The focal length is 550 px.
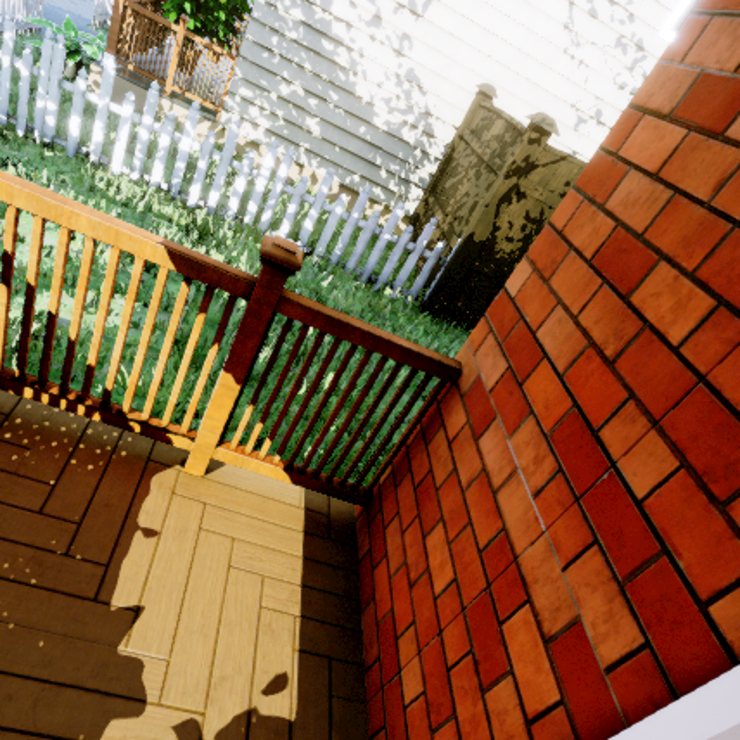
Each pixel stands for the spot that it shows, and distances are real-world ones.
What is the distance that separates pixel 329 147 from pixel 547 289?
8.43 m

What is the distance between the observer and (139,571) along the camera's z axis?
1.84 m

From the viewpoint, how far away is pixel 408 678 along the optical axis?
1680 mm

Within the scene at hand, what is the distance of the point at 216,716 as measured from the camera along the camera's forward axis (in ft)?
5.14

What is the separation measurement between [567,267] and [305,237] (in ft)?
18.7

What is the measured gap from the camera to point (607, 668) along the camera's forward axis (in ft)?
3.57

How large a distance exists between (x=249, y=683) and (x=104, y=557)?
67cm

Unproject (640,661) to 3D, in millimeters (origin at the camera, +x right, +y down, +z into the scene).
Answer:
(509, 555, 1034)

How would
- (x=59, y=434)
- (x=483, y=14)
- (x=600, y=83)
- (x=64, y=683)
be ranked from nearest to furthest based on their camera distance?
(x=64, y=683) < (x=59, y=434) < (x=483, y=14) < (x=600, y=83)

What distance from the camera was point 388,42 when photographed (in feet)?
29.1

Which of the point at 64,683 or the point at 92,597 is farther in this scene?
the point at 92,597

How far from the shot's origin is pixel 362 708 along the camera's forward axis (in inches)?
71.9

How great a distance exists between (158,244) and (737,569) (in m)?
1.75

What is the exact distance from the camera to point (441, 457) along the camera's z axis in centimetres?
206

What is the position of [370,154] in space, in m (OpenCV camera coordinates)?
(-0.04, -3.45, 9.63)

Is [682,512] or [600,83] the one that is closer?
[682,512]

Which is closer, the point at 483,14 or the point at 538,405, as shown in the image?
the point at 538,405

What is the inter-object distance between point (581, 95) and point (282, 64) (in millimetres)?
4621

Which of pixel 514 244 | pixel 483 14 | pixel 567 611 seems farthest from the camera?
pixel 483 14

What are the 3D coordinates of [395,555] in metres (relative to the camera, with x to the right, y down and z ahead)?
(0.09, 0.73, 2.09)

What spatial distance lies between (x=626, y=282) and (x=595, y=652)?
0.92m

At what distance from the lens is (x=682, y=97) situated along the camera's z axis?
1.64m

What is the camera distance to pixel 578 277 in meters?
1.74
